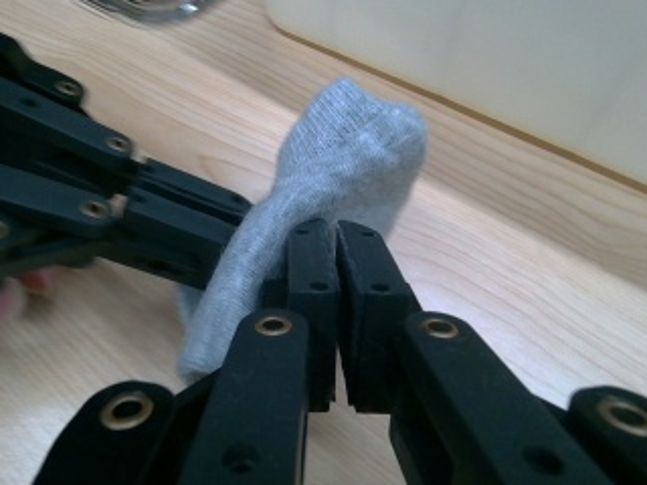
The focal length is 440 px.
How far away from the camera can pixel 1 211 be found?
0.294 ft

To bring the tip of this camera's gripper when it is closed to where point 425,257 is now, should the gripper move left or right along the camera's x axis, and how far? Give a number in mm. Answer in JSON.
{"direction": "right", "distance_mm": 34}

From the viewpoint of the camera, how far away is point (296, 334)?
65 mm

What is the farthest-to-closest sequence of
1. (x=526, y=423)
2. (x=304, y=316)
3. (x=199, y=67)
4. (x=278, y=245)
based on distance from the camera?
(x=199, y=67), (x=278, y=245), (x=304, y=316), (x=526, y=423)

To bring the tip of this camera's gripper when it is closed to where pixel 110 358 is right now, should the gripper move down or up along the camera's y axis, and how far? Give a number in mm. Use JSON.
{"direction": "down", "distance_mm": 30}

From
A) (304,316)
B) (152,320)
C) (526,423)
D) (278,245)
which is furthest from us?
(152,320)

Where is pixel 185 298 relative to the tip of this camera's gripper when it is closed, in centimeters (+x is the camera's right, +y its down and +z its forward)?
(-4.5, 1.1, 2.4)

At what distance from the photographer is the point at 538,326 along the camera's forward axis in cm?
14.2

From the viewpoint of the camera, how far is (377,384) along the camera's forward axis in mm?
76

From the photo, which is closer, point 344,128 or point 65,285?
point 344,128

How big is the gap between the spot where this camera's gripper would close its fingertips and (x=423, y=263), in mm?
53

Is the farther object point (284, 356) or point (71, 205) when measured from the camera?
point (71, 205)

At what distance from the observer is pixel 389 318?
0.241 feet

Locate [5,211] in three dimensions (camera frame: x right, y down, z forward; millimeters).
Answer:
(-69, -7, 90)

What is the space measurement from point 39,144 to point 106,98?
104mm

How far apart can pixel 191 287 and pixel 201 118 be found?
0.096 metres

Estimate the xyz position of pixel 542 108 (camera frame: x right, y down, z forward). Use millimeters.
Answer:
(81, -50, 168)

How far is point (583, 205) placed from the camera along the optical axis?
16.8cm

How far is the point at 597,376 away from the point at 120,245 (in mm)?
140

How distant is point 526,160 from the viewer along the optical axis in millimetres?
179

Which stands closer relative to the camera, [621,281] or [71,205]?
[71,205]

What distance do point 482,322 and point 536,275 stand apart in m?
0.027

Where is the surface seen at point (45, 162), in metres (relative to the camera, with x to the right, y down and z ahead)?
(-0.075, -0.022, 0.113)

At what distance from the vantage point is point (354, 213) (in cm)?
10.1

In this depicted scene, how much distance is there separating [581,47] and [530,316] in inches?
3.43

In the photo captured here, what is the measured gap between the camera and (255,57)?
8.54 inches

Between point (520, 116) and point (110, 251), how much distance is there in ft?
0.513
